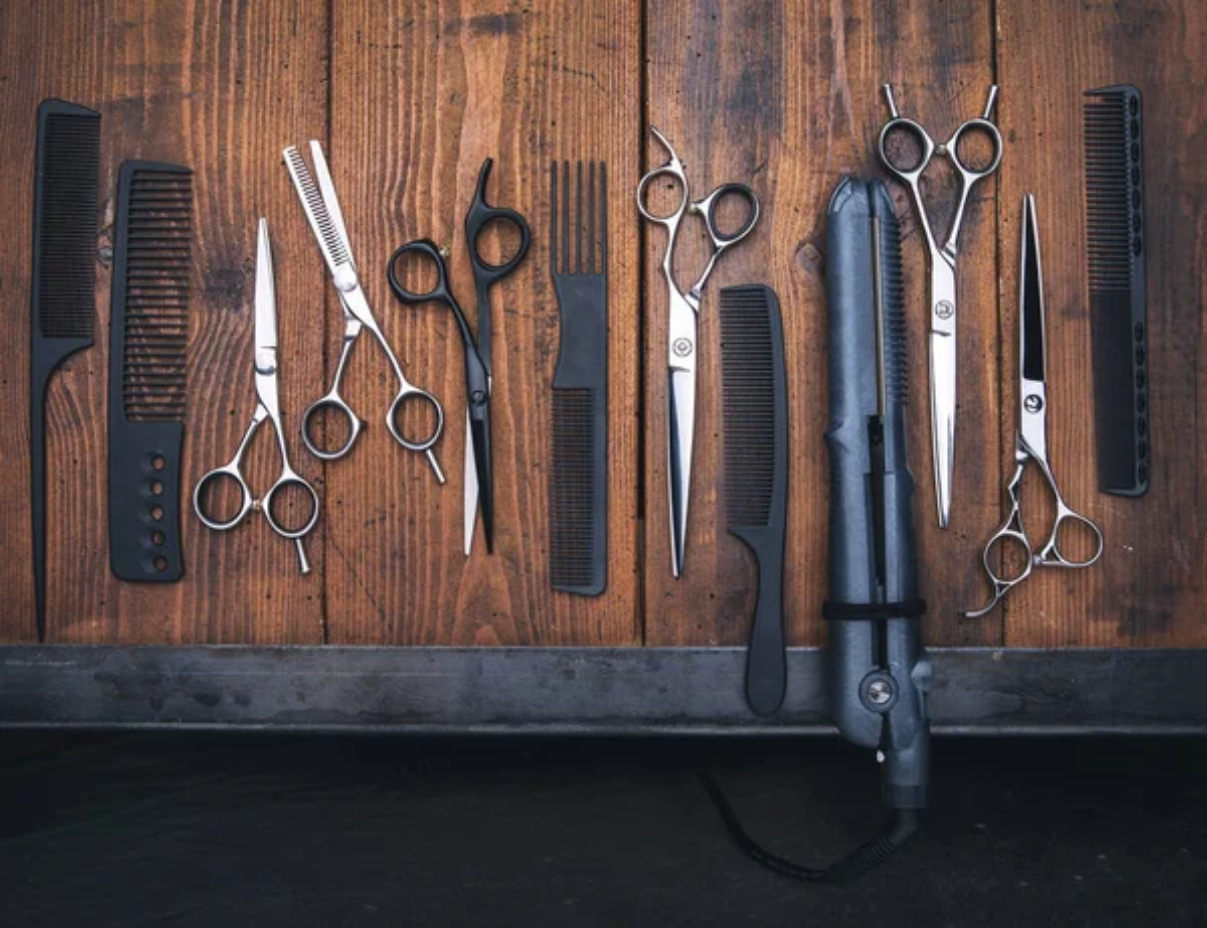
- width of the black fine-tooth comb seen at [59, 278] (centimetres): 2.6
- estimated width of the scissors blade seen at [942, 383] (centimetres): 0.9
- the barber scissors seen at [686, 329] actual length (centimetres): 18.5
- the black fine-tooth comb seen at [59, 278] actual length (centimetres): 23.0
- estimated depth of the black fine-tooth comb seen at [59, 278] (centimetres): 69.4
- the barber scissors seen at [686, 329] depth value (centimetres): 68.2
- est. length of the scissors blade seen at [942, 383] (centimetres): 11.4
